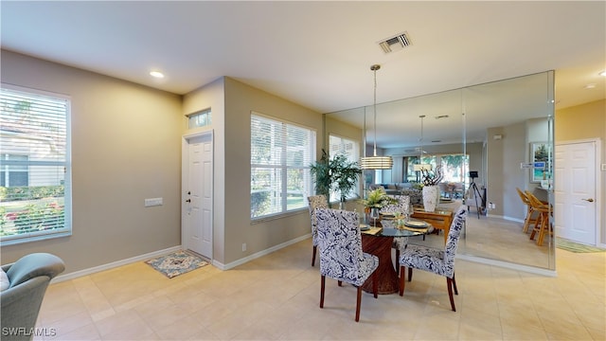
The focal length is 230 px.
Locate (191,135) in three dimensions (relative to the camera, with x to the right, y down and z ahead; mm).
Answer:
(-1943, -603, 3953)

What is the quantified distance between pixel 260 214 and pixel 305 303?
184 cm

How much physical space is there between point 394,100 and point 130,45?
13.8ft

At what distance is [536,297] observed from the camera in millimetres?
2586

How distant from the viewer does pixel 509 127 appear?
439cm

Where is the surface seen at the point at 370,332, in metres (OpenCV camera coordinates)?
(0.61, 1.46, 2.05)

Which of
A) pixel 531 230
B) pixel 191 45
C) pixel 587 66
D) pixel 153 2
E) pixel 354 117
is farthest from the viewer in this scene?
pixel 354 117

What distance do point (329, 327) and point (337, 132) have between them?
4259mm

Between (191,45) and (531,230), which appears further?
(531,230)

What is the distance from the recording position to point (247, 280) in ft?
9.92

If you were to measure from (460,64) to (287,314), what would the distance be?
3.69m

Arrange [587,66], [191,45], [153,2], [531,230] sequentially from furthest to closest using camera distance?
[531,230] > [587,66] > [191,45] > [153,2]

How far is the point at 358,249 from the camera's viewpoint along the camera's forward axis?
86.2 inches

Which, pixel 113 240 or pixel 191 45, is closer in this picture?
pixel 191 45

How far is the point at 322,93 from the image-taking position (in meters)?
4.10

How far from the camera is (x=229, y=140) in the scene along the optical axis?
346 centimetres

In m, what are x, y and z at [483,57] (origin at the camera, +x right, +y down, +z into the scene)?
(2.22, -1.39, 2.79)

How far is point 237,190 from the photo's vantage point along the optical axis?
3559 millimetres

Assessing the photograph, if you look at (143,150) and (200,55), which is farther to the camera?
(143,150)

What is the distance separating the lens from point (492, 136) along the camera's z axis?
15.9 feet

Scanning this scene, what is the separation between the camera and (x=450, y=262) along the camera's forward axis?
238cm

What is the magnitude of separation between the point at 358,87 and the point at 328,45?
1.43 metres

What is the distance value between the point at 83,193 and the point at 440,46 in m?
4.93
